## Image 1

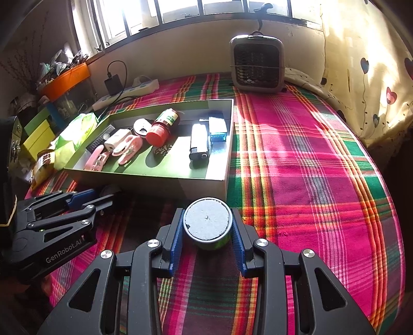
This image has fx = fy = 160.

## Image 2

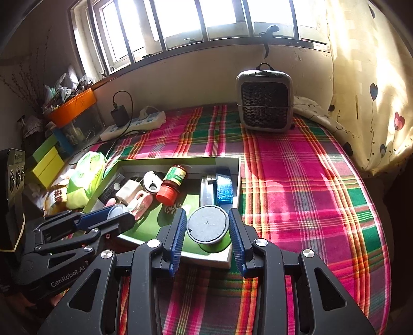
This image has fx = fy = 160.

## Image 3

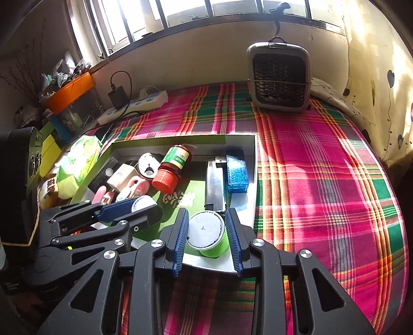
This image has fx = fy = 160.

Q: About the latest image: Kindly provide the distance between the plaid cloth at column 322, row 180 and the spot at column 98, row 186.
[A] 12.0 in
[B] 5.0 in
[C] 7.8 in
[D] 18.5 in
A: A
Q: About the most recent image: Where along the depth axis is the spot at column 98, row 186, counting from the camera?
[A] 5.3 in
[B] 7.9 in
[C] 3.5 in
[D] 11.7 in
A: B
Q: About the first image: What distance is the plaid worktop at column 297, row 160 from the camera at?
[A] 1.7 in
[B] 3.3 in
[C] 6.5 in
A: C
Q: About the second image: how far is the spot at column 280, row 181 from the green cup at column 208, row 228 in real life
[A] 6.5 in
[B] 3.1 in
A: A
